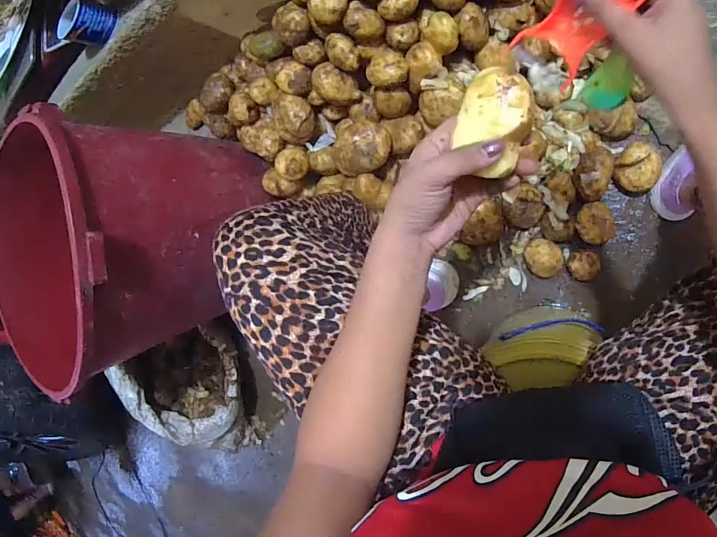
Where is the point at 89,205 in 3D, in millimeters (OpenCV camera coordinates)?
(-339, -84, 468)

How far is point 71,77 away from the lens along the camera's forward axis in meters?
0.677

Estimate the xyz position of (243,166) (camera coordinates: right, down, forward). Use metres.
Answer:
(-0.213, -0.190, 0.775)

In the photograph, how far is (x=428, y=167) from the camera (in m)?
0.305

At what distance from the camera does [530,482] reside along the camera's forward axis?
224 mm

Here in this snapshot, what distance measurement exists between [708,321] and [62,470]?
2.214 meters

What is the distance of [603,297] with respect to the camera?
0.676 m

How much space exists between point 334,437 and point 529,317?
0.527 m

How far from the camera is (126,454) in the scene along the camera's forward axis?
1333 mm

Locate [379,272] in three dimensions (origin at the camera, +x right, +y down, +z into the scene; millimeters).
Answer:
(16, 3, 341)

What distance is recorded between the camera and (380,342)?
33.7cm

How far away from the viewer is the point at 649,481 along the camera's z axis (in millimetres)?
198

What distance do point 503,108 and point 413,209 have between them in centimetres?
9.9

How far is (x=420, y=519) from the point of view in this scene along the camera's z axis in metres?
0.226

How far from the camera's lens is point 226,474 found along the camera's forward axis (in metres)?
1.131
